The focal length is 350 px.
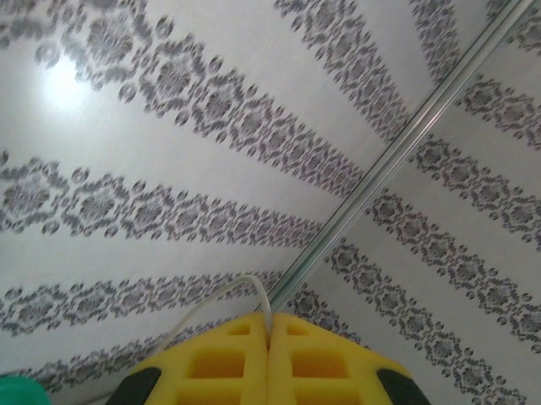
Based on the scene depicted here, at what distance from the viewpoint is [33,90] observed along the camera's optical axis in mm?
221

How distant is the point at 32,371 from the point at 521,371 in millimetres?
715

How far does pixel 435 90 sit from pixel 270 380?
722 millimetres

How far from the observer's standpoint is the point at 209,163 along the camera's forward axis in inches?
14.92

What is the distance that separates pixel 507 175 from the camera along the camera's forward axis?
609 mm

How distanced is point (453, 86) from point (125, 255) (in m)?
0.635

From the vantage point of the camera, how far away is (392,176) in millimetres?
703

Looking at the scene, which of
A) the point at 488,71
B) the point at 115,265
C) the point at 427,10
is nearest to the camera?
the point at 115,265

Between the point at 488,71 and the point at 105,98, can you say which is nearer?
the point at 105,98

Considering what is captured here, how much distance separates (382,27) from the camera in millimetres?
436

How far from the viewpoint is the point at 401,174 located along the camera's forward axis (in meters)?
0.697

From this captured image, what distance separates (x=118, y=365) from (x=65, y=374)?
93 millimetres

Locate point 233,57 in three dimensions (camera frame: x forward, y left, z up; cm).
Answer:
(31.2, 3.3, 13.0)

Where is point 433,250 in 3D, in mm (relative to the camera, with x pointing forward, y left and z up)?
(655, -306, -91)

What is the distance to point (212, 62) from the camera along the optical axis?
0.300 meters

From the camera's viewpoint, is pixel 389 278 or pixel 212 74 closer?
pixel 212 74

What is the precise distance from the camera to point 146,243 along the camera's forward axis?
0.393 metres

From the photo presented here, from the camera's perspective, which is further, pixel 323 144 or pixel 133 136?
pixel 323 144

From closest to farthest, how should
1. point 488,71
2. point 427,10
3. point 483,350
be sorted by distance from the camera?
1. point 427,10
2. point 483,350
3. point 488,71

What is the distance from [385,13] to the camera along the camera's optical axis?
16.59 inches

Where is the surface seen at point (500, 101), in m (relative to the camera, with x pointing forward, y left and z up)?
(0.627, -0.414, 0.182)

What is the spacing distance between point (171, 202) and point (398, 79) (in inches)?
15.75

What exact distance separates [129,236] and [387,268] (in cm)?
51.0
